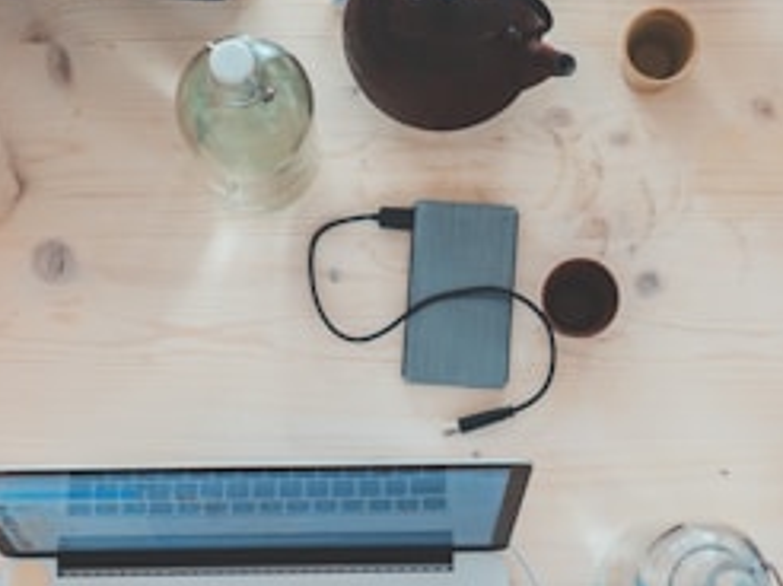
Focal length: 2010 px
real distance the black teapot at (444, 27) to the black usb cable at (424, 304): 0.22 m
